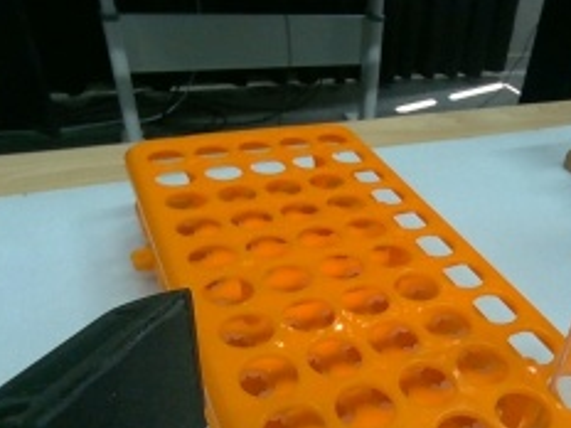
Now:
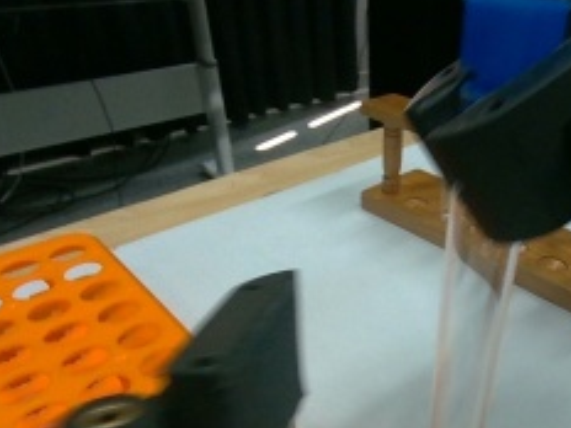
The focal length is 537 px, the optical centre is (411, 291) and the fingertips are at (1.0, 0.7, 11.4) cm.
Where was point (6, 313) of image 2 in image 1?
[291, 176]
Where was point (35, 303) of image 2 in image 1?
[314, 173]
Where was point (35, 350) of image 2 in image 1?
[325, 210]
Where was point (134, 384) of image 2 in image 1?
[415, 256]
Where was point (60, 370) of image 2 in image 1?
[351, 230]
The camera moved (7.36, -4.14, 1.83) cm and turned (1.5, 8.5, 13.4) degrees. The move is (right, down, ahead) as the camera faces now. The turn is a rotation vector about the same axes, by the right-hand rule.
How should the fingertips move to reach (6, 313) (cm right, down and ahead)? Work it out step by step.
Same point in image 1: (291, 176)
Lens distortion: small
Corrected for the turn = (291, 176) rotated by (-1.5, -8.5, -13.4) degrees = (182, 227)
Disparity in x = 182 − 6 = 176 px
Pixels from centre = 182 − 411 = -229 px
Depth = (focal length × move right − pixels from centre × move ahead) / disparity = (537 × 7.36 − (-229) × 1.83) / 176 = (3952.32 − (-419.07)) / 176 = 4371.39 / 176 = 24.8 cm
Right of the camera ≈ -19.0 cm
Down from the camera ≈ 1.1 cm
Offset = (right, down, depth) − fingertips = (-19.0, 1.1, 24.8) − (1.0, 0.7, 11.4) = (-20.0, 0.4, 13.4) cm
If I closed now, would that point be between the fingertips? no
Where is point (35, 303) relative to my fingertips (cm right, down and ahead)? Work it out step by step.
Same point in image 1: (314, 173)
Lens distortion: small
Corrected for the turn = (314, 173) rotated by (-1.5, -8.5, -13.4) degrees = (206, 219)
Disparity in x = 206 − 35 = 171 px
Pixels from centre = 206 − 411 = -205 px
Depth = (focal length × move right − pixels from centre × move ahead) / disparity = (537 × 7.36 − (-205) × 1.83) / 171 = (3952.32 − (-375.15)) / 171 = 4327.47 / 171 = 25.3 cm
Right of the camera ≈ -17.9 cm
Down from the camera ≈ 0.6 cm
Offset = (right, down, depth) − fingertips = (-17.9, 0.6, 25.3) − (1.0, 0.7, 11.4) = (-18.9, -0.1, 13.9) cm
If I closed now, would that point be between the fingertips? no
